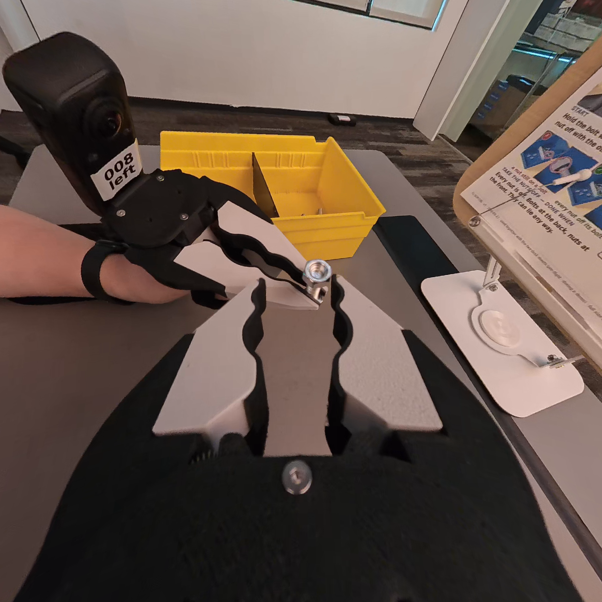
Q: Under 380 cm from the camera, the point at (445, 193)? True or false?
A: true
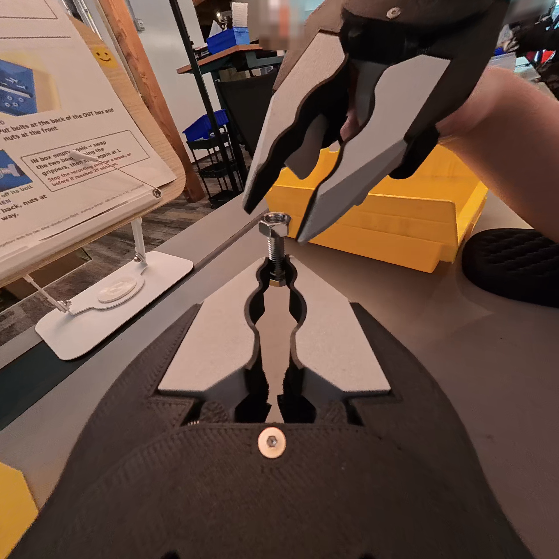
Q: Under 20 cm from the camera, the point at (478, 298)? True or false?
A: false
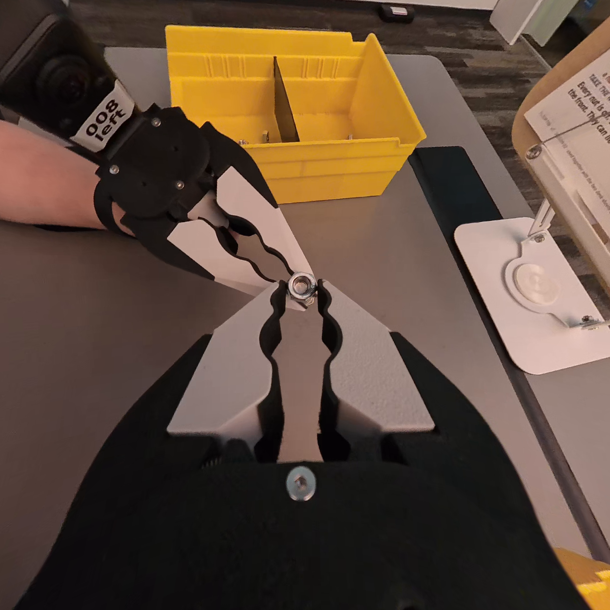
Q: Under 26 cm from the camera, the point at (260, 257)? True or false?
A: false
